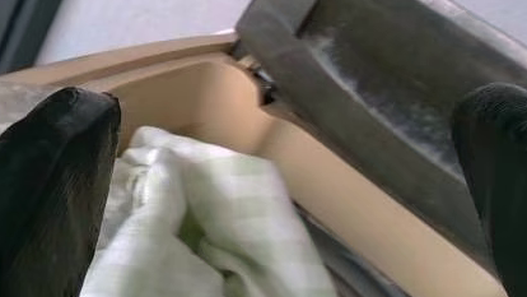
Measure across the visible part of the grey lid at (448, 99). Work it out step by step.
Real span: about 17.1 cm
Edge pixels: (389, 193), (494, 28)
Apparent span = sqrt((494 - 389)^2 + (193 - 28)^2) = 196 px
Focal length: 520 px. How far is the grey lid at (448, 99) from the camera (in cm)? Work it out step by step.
Distance from the camera = focal length * real span / apparent span = 520 * 17.1 / 196 = 45.4 cm
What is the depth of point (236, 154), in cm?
27.2
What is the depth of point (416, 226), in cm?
46.4
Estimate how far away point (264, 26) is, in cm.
50.2
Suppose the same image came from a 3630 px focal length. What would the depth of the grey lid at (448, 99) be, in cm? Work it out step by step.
Distance from the camera = focal length * real span / apparent span = 3630 * 17.1 / 196 = 316.7 cm
